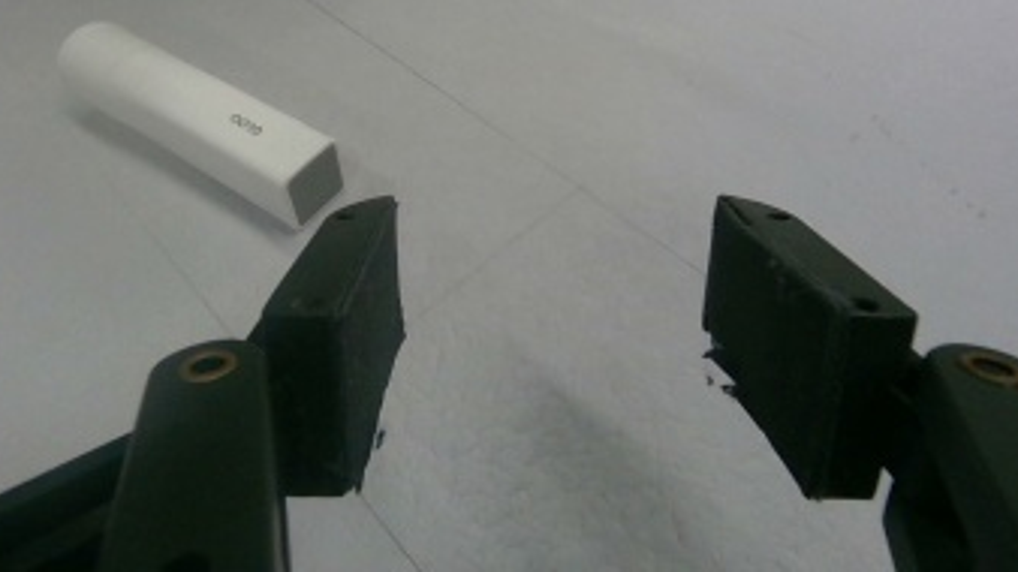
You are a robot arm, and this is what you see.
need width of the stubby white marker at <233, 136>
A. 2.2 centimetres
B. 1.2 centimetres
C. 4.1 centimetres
A
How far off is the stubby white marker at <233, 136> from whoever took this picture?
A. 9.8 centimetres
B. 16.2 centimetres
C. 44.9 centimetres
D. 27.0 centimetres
B
